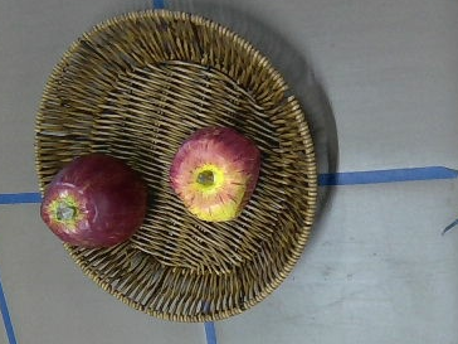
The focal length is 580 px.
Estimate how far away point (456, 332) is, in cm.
44.1
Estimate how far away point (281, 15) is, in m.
0.403
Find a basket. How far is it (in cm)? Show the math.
Location: (156, 76)
Edge pixels: (114, 17), (240, 312)
Size in the image = √((240 - 114)² + (312 - 17)²) = 321 px
Physical size ≈ 23.2 cm
Distance from the camera = focal length × physical size / size in the image = 580 × 23.2 / 321 = 41.9 cm
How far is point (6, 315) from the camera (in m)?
0.559
